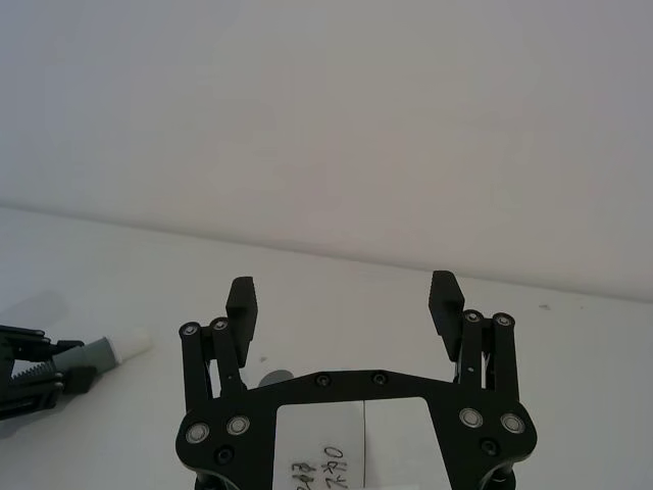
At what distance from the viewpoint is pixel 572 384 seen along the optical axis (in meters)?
0.30

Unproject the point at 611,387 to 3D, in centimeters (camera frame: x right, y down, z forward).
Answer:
(21.5, 10.8, 30.1)

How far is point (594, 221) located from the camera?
0.37 metres

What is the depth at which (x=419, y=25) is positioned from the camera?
31.5 cm

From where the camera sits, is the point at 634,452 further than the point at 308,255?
No

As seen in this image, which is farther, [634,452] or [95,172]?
[95,172]

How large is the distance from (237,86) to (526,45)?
0.817 ft

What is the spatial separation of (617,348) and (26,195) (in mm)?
657

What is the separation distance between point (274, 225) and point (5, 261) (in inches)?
10.38

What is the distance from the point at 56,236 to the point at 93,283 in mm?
107

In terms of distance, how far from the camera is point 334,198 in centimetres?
41.8

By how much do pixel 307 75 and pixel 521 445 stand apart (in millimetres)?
333

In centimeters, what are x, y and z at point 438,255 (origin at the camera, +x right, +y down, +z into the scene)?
(11.7, 1.1, 42.7)

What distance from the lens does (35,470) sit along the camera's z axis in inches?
9.02

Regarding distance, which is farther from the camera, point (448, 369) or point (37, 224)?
point (37, 224)

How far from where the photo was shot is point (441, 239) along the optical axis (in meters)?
0.42

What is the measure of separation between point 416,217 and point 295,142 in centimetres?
14.4

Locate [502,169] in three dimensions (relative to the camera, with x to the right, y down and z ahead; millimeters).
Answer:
(160, -69, 367)

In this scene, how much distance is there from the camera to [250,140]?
1.317 feet

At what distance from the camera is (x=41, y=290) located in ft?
1.16

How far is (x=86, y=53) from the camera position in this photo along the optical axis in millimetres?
386
